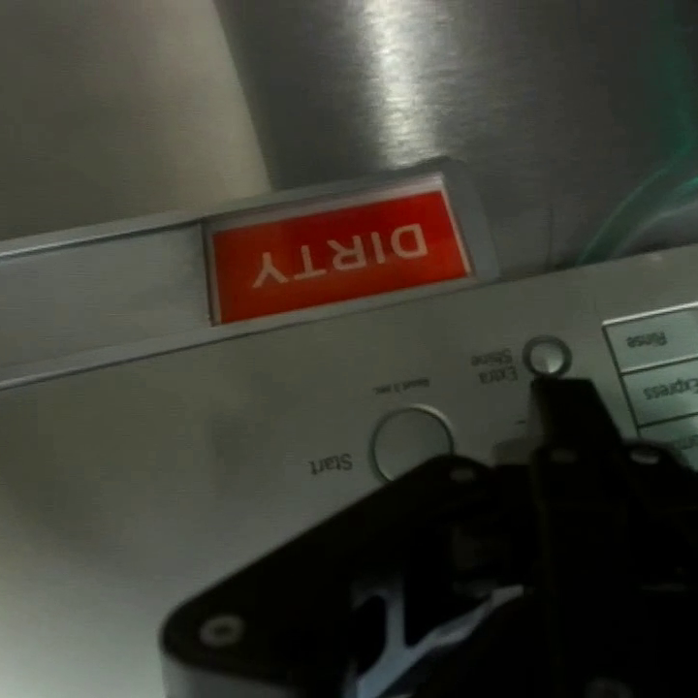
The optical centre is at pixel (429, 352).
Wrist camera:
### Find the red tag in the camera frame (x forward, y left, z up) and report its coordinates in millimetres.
(221, 21, 31)

